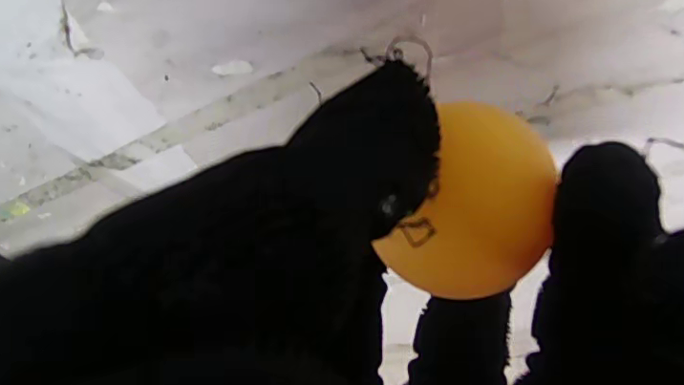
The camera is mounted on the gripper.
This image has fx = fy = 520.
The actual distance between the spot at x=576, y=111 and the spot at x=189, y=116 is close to 11.9 centimeters.
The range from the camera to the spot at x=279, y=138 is 17.5 centimeters.
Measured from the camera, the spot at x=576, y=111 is 14.8 centimeters away.
